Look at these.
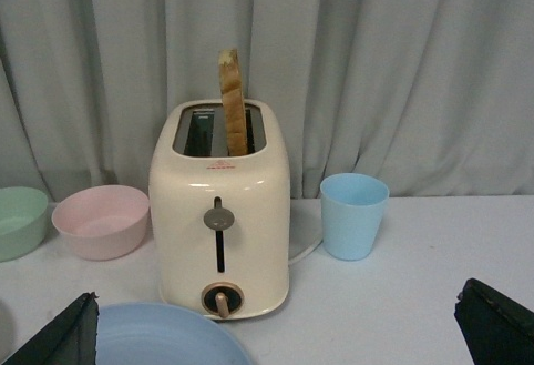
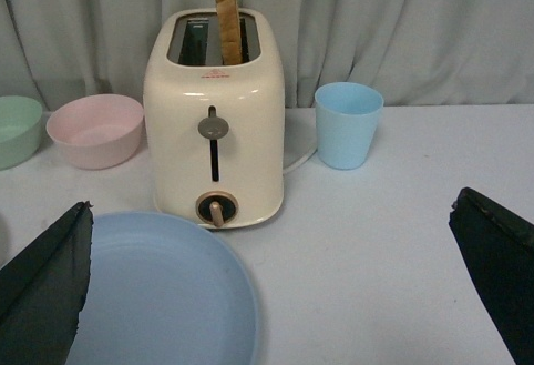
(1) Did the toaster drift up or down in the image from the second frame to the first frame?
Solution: down
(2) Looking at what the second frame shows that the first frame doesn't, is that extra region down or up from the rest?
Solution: down
